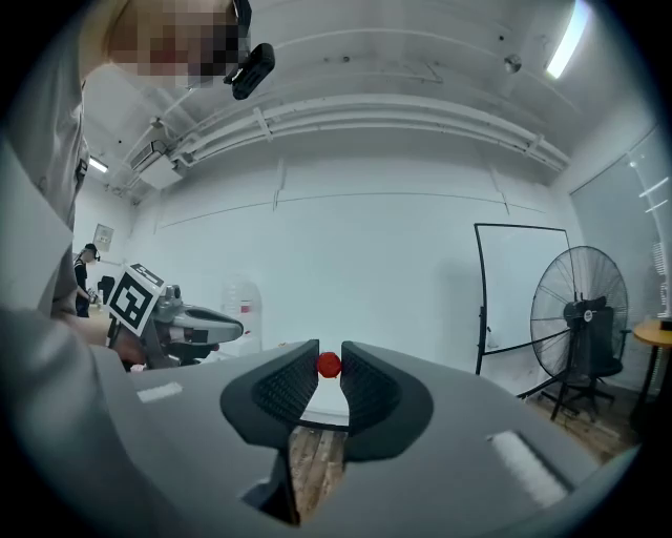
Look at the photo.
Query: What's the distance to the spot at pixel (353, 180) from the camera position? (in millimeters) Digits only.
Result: 1421
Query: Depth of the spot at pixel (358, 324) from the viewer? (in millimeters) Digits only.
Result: 1166
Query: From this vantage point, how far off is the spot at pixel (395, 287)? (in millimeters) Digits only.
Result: 1175
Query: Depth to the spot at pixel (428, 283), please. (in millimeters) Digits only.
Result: 1139
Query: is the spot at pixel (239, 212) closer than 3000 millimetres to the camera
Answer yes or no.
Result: yes
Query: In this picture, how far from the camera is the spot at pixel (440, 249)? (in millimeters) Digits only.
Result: 1170
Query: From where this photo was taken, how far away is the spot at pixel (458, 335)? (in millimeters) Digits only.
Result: 1019
